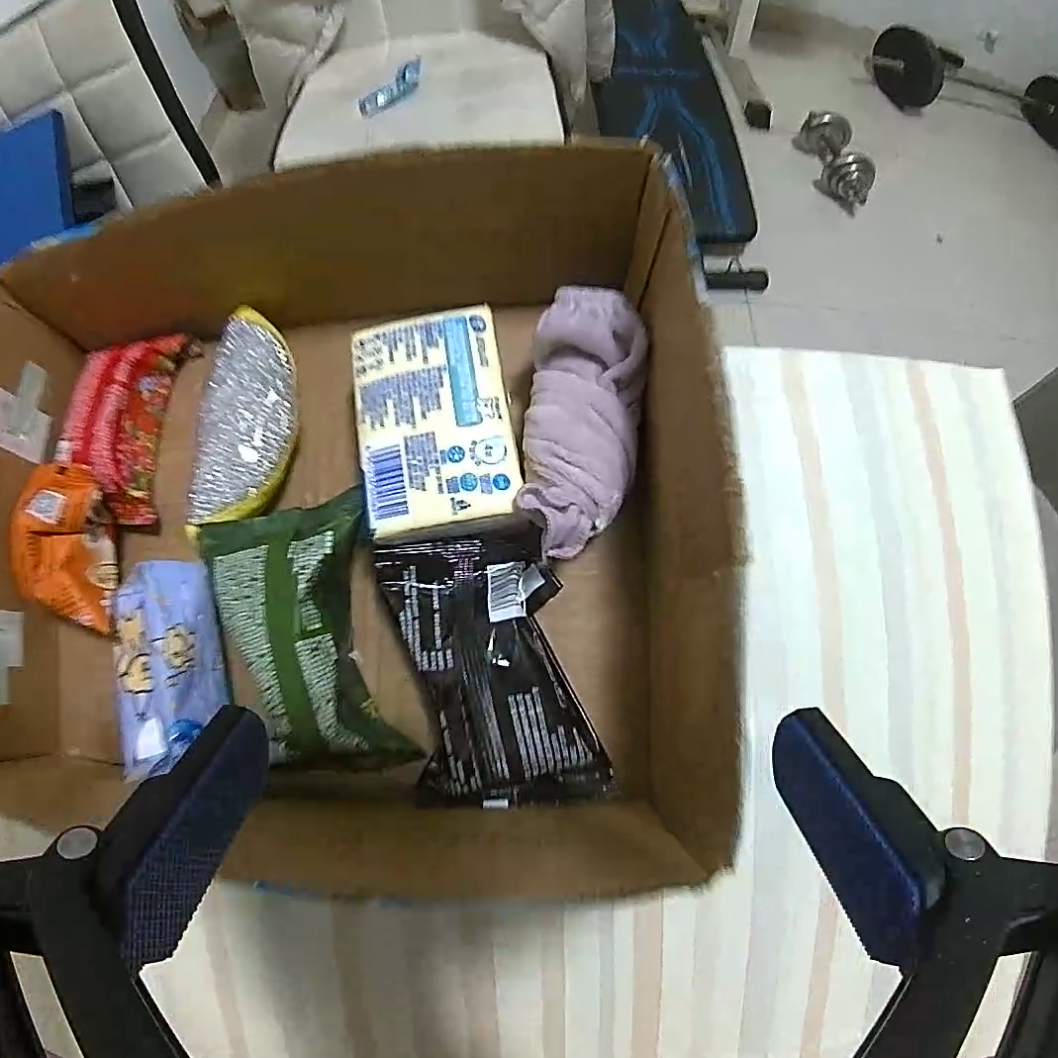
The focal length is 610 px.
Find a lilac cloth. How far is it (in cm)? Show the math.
Position in the image: (589, 420)
Endpoints: (522, 417), (637, 430)
Size in pixels = √((637 - 522)² + (430 - 417)²) = 116 px
Real size ≈ 4.5 cm
Depth = focal length · real size / size in pixels = 610 · 4.5 / 116 = 23.7 cm
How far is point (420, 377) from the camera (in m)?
0.228
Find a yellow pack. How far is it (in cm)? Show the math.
Position in the image: (430, 420)
Endpoints: (357, 436), (509, 407)
Size in pixels = √((509 - 357)² + (436 - 407)²) = 155 px
Real size ≈ 5.9 cm
Depth = focal length · real size / size in pixels = 610 · 5.9 / 155 = 23.2 cm
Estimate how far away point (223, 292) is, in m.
0.252
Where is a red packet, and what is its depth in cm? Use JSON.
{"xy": [121, 426], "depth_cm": 25.0}
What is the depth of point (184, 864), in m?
0.072
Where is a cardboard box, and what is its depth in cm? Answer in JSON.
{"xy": [682, 379], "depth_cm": 19.5}
